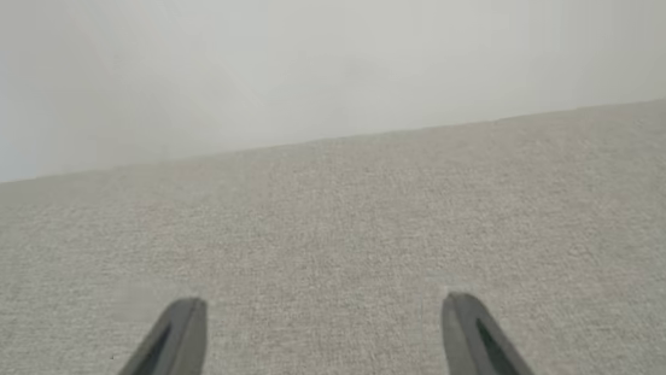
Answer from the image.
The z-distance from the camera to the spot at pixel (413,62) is 58 centimeters.
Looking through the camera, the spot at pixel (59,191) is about 39 centimeters away.
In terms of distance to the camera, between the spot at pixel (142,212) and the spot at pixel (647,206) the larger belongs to the spot at pixel (142,212).
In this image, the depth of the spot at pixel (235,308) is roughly 24 centimeters.
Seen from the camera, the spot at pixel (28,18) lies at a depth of 56 centimeters.
